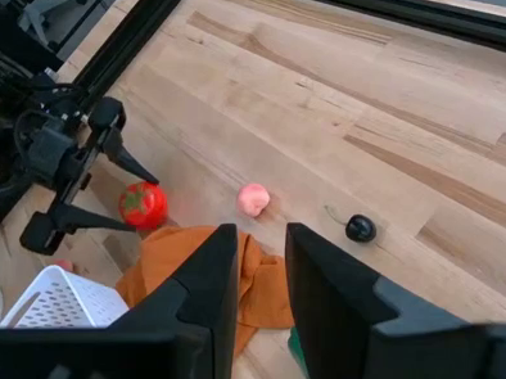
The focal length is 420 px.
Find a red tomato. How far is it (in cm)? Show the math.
Pixel: (143, 201)
Edges: (120, 205), (166, 205)
Apparent span = 166 − 120 = 46 px
Physical span ≈ 5.2 cm
Distance from the camera = focal length × physical span ÷ apparent span = 420 × 5.2 ÷ 46 = 47.5 cm
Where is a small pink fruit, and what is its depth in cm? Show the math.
Pixel: (253, 195)
Edges: (245, 213), (260, 185)
Apparent span = √((260 − 245)² + (213 − 185)²) = 32 px
Physical span ≈ 3.2 cm
Distance from the camera = focal length × physical span ÷ apparent span = 420 × 3.2 ÷ 32 = 42.0 cm
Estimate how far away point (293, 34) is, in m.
0.515
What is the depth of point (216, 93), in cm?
54.1
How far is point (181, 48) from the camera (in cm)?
62.6
